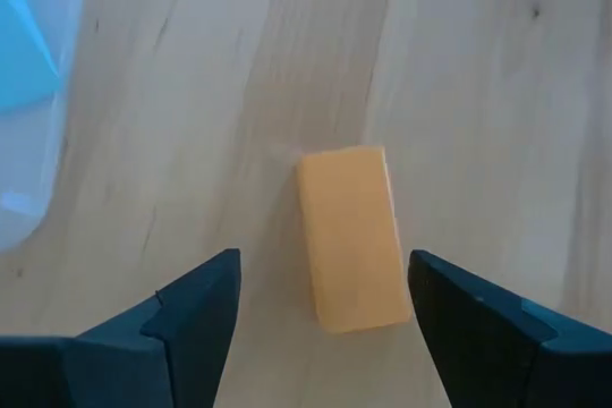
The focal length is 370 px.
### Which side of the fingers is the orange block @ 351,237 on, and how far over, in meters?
Around 0.012 meters to the right.

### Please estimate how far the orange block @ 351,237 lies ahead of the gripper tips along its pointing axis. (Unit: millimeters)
Around 23 millimeters forward.

